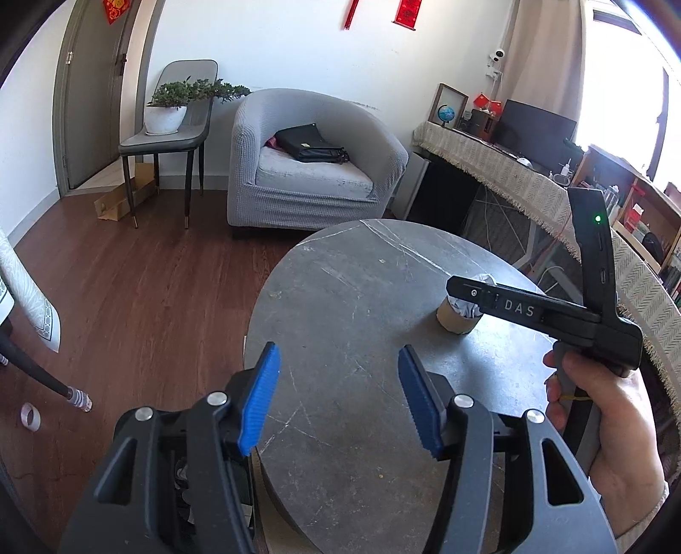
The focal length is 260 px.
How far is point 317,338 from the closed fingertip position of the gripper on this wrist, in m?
0.062

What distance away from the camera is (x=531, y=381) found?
202mm

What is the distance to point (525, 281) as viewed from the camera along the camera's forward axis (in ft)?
1.219

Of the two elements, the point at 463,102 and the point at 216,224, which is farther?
the point at 463,102

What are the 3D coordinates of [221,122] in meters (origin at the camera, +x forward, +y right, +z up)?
(1.147, -0.646, 0.881)

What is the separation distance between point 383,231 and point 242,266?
2.539ft

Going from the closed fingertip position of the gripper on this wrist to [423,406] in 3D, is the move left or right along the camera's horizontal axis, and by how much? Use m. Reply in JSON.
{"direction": "right", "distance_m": 0.029}

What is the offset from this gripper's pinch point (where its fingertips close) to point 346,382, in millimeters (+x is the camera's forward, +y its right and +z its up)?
(38, 5, -33)

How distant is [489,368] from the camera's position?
0.676ft

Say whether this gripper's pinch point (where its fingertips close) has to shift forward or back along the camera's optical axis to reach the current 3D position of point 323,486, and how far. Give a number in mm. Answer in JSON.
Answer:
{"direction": "back", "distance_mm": 19}

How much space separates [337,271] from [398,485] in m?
0.194

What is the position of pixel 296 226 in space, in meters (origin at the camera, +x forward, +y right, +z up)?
(1.072, -0.176, 0.232)

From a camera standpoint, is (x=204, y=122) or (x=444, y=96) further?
(x=444, y=96)

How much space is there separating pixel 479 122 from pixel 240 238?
1624 mm

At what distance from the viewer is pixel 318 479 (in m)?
0.114

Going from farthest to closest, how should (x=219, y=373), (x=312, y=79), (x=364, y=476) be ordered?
1. (x=312, y=79)
2. (x=219, y=373)
3. (x=364, y=476)

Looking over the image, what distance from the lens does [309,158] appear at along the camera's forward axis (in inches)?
40.85

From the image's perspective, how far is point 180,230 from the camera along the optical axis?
1060mm

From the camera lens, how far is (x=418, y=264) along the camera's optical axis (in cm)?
31.1

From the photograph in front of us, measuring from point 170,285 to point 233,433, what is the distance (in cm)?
95.5

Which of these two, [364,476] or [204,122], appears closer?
[364,476]

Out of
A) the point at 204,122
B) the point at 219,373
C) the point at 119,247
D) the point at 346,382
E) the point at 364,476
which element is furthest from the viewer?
the point at 204,122

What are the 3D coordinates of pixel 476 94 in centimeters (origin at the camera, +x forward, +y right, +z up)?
(127.6, 96.1, 130.4)

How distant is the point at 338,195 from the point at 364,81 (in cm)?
84.8

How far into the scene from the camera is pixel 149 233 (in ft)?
3.251

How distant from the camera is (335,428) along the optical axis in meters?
0.141

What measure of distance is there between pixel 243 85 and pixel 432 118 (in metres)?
1.174
